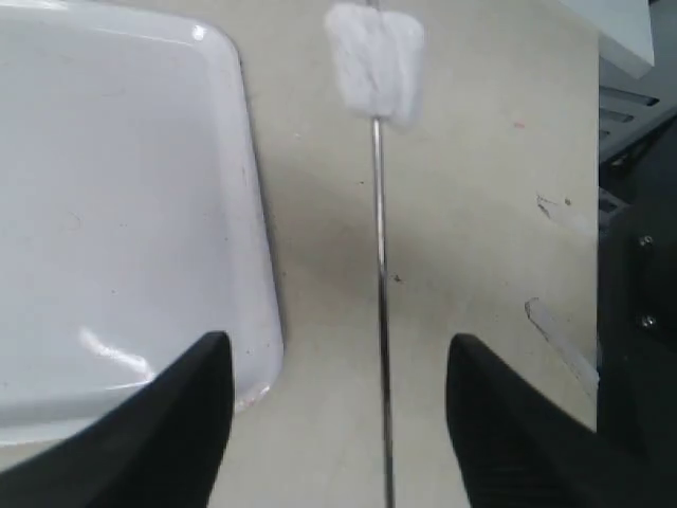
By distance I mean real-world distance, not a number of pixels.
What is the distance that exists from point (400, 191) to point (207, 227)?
5.50 inches

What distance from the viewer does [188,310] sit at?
10.26 inches

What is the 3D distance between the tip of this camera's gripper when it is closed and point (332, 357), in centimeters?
16.3

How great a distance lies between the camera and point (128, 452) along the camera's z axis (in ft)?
0.230

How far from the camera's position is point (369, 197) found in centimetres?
34.8

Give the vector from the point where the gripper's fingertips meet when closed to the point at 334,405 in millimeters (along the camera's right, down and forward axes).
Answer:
(-3, 58, 146)

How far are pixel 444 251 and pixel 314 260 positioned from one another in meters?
0.096

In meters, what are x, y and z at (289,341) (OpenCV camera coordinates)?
(-0.025, 0.058, 0.274)

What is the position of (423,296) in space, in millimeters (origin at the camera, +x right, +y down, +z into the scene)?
(54, 41, 324)

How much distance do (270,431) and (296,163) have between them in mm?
166

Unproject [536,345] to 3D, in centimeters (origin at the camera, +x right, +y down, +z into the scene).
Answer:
(12.9, 7.5, 33.9)

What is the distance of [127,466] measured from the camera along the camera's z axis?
0.067 m

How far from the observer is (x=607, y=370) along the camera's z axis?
0.344 metres

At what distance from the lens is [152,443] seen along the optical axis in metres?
0.074

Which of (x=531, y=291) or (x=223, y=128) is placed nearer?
(x=223, y=128)

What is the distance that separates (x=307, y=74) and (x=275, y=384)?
0.231 m

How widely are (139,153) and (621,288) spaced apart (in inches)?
13.04

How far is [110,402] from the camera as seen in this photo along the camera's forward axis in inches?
8.88

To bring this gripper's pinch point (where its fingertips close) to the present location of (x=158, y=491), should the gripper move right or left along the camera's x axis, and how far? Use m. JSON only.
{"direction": "left", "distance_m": 0.027}

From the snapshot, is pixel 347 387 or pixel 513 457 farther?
pixel 347 387

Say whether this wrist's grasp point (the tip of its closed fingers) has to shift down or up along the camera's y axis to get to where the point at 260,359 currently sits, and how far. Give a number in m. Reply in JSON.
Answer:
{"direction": "down", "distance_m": 0.032}

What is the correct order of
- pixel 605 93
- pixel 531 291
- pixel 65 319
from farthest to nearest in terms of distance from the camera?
pixel 605 93
pixel 531 291
pixel 65 319

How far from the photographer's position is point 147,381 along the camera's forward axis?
0.238 metres

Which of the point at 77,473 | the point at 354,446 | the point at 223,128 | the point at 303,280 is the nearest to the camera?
the point at 77,473

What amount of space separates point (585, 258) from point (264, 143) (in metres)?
0.258

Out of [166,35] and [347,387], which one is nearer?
[347,387]

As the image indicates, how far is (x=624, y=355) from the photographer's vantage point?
34.1 centimetres
